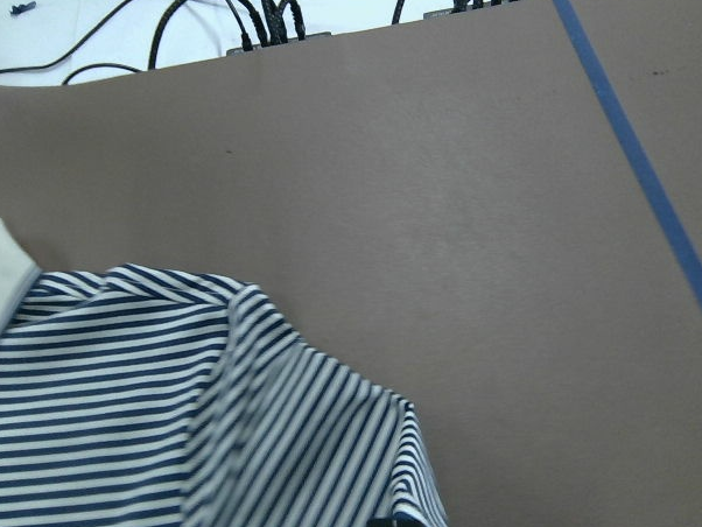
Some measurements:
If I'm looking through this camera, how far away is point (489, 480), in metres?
0.219 metres
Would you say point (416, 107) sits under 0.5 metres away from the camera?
yes
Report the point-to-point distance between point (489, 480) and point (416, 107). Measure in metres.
0.201 metres
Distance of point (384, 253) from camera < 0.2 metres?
no
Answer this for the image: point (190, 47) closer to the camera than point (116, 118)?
no
